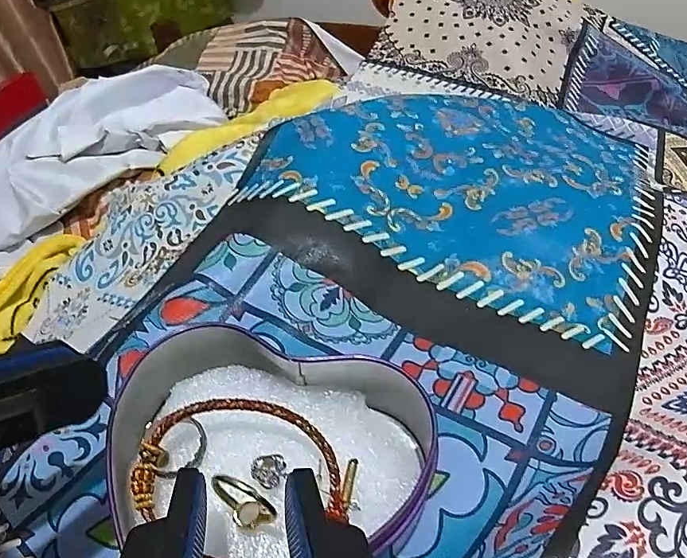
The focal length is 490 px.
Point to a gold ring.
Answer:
[246,504]

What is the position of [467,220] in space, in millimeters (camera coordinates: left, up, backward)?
(-63, 31, -243)

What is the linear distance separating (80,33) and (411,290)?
164.2 cm

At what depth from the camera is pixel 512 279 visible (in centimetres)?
21.7

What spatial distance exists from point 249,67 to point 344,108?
2.390 ft

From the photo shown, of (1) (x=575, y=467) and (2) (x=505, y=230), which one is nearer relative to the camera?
(1) (x=575, y=467)

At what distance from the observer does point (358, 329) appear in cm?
20.1

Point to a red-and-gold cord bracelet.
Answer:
[254, 408]

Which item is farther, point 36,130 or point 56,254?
point 36,130

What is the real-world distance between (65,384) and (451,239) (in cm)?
18.3

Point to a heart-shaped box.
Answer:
[401,396]

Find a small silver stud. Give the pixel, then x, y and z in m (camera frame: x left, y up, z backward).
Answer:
[270,470], at (0.020, -0.054, -0.132)

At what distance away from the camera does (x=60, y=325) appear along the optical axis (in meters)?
0.265

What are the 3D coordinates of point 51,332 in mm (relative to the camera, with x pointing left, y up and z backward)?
(179, -28, -264)

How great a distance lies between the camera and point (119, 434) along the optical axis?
13.3cm

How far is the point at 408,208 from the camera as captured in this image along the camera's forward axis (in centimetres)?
24.9

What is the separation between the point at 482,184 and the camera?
0.851 feet

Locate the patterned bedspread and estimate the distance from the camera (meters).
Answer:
(453,221), 0.244 meters

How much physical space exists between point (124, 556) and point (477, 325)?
0.164m

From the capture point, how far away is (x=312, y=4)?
148.4cm

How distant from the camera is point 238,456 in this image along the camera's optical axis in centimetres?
13.7

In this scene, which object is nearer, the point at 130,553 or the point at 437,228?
the point at 130,553
